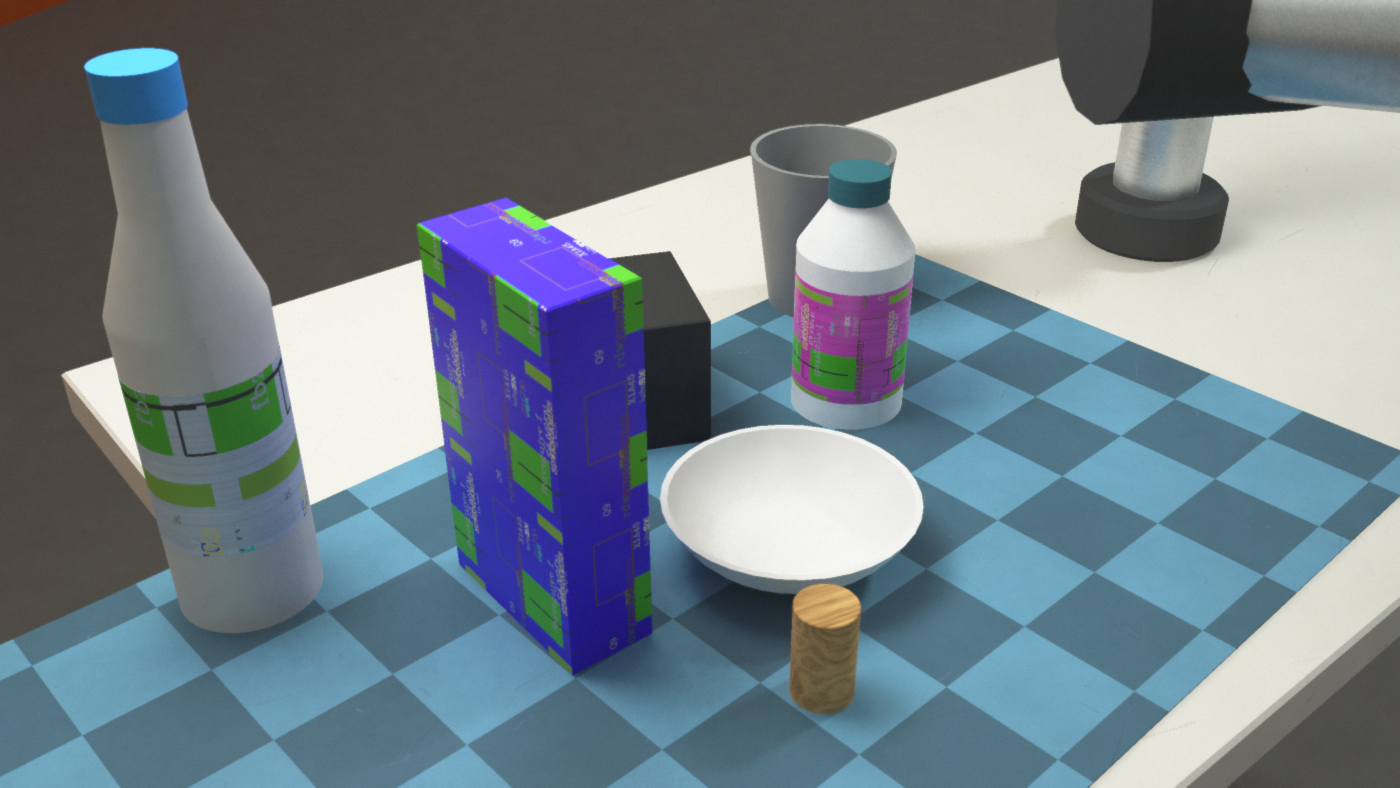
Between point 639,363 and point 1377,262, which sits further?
point 1377,262

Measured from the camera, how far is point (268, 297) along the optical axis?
0.510 meters

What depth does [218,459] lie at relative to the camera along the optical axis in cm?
51.0

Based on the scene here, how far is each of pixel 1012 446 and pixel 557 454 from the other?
0.931 ft

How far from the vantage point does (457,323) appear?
1.657ft

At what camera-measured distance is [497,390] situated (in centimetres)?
49.7

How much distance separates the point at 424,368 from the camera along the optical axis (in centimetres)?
73.9

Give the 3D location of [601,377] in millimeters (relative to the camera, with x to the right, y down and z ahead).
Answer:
(-35, -6, 473)

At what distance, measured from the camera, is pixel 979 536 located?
23.90 inches

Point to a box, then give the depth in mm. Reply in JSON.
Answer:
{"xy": [543, 425], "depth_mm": 475}

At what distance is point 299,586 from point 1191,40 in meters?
0.399

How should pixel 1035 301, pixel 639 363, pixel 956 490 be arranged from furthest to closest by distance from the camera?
1. pixel 1035 301
2. pixel 956 490
3. pixel 639 363

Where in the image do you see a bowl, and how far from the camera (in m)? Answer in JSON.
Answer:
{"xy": [791, 506], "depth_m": 0.620}

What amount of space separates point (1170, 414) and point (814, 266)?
0.208m

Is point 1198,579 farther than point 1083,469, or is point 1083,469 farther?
point 1083,469

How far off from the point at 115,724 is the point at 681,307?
1.001 ft

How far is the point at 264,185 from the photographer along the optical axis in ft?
9.891

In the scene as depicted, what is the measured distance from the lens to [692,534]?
586mm

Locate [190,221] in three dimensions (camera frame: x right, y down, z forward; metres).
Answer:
(-0.182, -0.062, 0.478)
